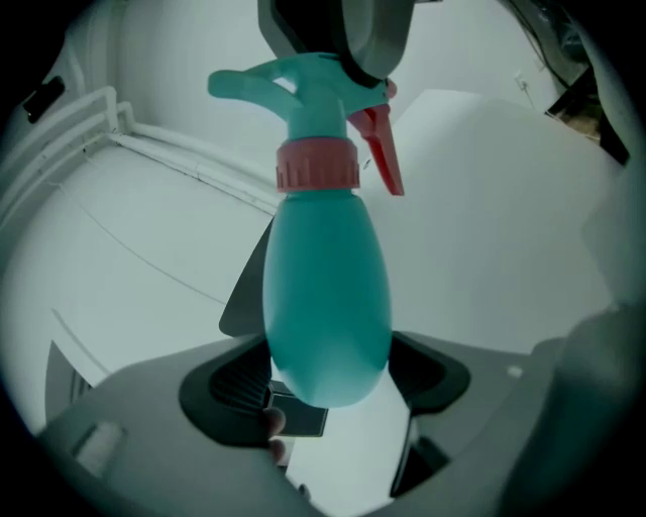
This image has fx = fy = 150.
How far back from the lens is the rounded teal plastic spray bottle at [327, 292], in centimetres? About 5.5 cm from the camera.
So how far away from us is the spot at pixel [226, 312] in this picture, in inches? 11.3 in.
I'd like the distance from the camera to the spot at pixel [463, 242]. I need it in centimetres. Somewhere near 15.4 cm.
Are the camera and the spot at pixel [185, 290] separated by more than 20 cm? Yes.
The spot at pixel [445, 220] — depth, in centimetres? About 19.1 cm from the camera.
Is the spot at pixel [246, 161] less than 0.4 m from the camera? No.
